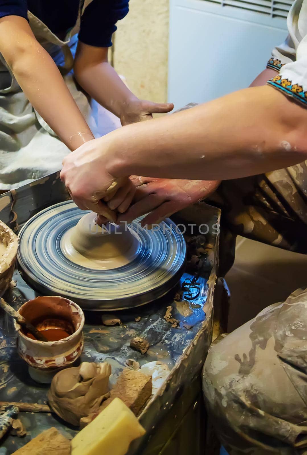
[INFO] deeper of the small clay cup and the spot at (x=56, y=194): the spot at (x=56, y=194)
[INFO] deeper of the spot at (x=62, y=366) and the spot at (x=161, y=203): the spot at (x=161, y=203)
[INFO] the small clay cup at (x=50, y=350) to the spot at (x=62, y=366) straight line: 1.2 in
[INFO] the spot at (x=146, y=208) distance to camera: 35.3 in
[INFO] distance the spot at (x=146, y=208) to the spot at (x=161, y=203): 1.1 in
